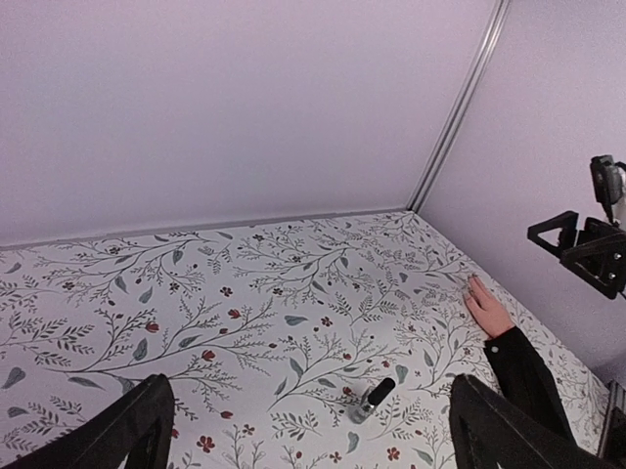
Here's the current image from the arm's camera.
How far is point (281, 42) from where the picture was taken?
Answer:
Estimated at 44.0 cm.
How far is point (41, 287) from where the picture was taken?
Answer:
Estimated at 31.8 cm.
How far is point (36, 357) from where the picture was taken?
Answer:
Estimated at 25.0 cm.
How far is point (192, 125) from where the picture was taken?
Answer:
Estimated at 44.5 cm.
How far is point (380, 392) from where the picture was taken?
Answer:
Estimated at 31.4 cm.
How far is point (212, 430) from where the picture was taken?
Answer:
Estimated at 27.1 cm.
